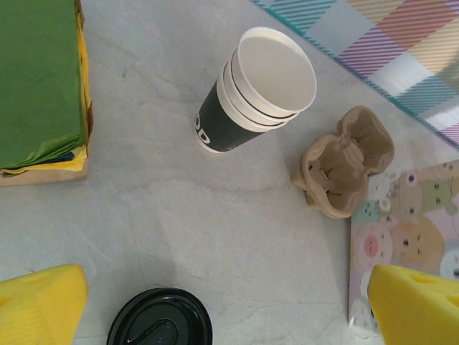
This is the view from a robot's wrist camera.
(1) With respect to the camera, is the round black plastic lid located at (161, 316) moved farther or closer when it's brought to the brown pulp cup carrier located at (337, 165)? Format: JSON
Solution: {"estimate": "farther"}
(2) Find the round black plastic lid located at (161, 316) in the image. Is the brown pulp cup carrier located at (337, 165) to the right or left of it? Format: JSON
Solution: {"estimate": "right"}
(3) Quick check: is the top cup located at (273, 71) on the right side of the gripper? Format: JSON
Solution: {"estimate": true}
(4) Seen from the camera, does the brown pulp cup carrier located at (337, 165) appear closer or farther than the top cup located at (273, 71)? Format: JSON
Solution: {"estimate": "farther"}
(5) in the photo, does the brown pulp cup carrier located at (337, 165) have to go down or up to get to the top cup located at (273, 71)? Format: JSON
Solution: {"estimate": "up"}
(6) To reach the round black plastic lid located at (161, 316), which vertical direction in the picture must the brown pulp cup carrier located at (337, 165) travel? Format: JSON
Solution: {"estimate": "down"}
